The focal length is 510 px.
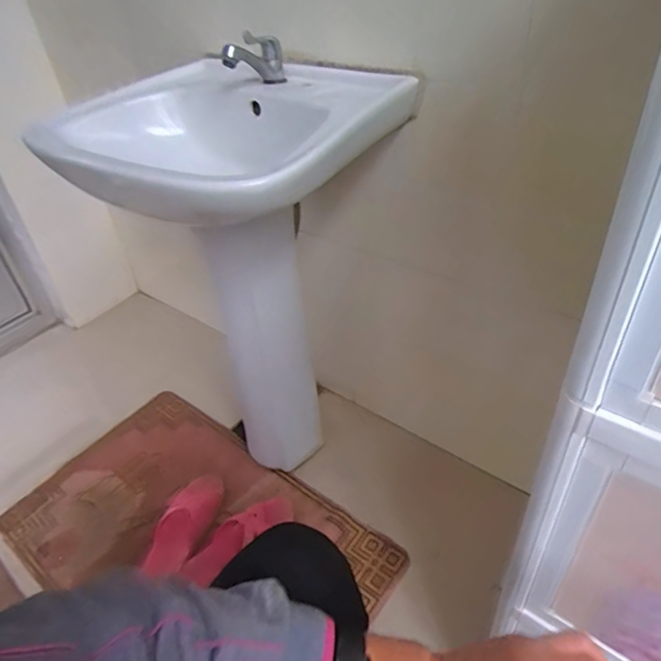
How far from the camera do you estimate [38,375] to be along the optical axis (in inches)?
54.38

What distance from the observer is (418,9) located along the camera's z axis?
609 millimetres

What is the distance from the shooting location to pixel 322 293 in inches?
36.43

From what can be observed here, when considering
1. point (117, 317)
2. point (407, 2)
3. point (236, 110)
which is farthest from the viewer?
point (117, 317)

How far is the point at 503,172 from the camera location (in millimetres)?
734

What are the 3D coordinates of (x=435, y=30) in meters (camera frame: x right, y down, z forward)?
(0.127, -0.362, 0.614)

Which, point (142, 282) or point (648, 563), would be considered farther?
point (142, 282)

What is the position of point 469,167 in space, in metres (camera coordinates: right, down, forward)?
(0.202, -0.237, 0.740)

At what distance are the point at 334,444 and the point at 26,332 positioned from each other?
891 millimetres

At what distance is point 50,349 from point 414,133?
1.139 metres

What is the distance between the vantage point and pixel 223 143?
0.738 meters

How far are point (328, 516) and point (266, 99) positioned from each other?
0.714 metres

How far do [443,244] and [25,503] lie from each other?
0.946 meters

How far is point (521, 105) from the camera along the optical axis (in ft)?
2.101

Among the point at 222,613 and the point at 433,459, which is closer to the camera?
the point at 222,613

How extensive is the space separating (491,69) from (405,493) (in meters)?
0.707

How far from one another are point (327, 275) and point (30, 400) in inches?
39.95

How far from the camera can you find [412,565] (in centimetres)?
90.9

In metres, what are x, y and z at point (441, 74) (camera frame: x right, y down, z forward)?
(0.141, -0.324, 0.645)

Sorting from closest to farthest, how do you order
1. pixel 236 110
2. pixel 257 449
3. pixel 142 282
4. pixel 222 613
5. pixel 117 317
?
pixel 222 613 < pixel 236 110 < pixel 257 449 < pixel 117 317 < pixel 142 282

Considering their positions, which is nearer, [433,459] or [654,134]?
[654,134]

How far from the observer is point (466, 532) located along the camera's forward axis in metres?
0.886

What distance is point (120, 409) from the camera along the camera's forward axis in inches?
62.20
